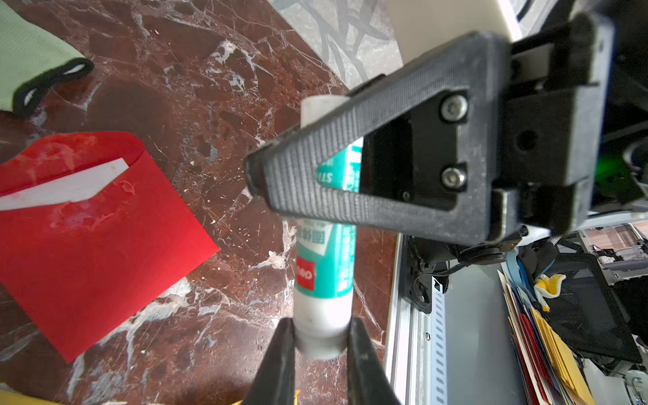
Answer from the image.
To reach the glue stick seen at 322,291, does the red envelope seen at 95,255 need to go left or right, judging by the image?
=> right
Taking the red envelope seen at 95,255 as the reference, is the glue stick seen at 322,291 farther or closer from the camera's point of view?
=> closer
